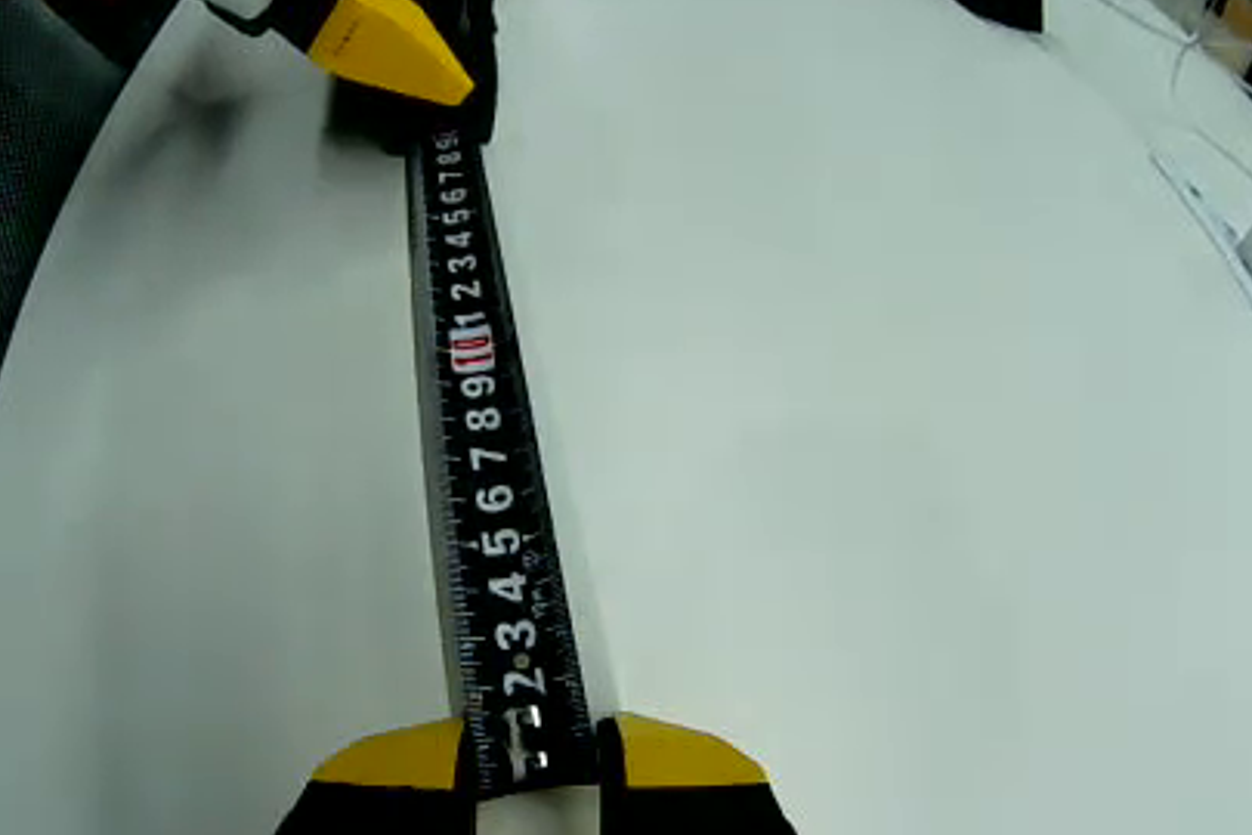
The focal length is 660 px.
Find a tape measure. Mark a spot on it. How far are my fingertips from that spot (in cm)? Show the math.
Where the fingertips would meet: pixel (560, 691), depth ≈ 12.5 cm
Tape measure: pixel (505, 601), depth ≈ 12.1 cm
Forward = object depth − fingertip depth = 12.1 − 12.5 = -0.4 cm
Right of the fingertips ≈ -1.1 cm
Down from the fingertips ≈ -2.2 cm
Distance = √(forward² + right² + down²) = √((-0.4)² + (-1.1)² + (-2.2)²) = 2.5 cm
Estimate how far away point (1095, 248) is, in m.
0.190
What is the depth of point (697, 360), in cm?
16.9
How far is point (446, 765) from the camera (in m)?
0.085
